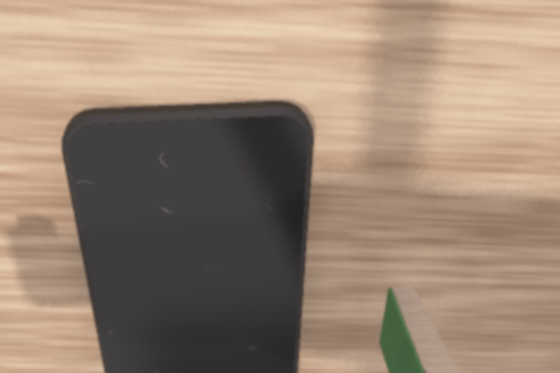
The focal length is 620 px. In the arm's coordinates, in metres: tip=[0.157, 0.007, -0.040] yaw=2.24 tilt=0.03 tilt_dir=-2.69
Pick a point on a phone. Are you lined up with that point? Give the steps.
Phone: at (194, 267)
Where the gripper would land: (183, 241)
Offset right in the picture ≈ 0.003 m
Offset up in the picture ≈ -0.010 m
Picture right, in the arm's axes = (cos(yaw), sin(yaw)) = (cos(2.24), sin(2.24)) = (-0.620, 0.784)
Picture up, in the arm's axes = (-sin(yaw), cos(yaw)) = (-0.784, -0.620)
Move = offset right × picture right + offset up × picture up = 0.003 × (-0.620, 0.784) + (-0.010) × (-0.784, -0.620) = (0.006, 0.009) m
New position = tip + move = (0.157, 0.007) + (0.006, 0.009) = (0.163, 0.016) m
Length of the move = √(0.006² + 0.009²) = 0.011 m
Lined up (within 0.02 m)? 0.011 < 0.02, so yes
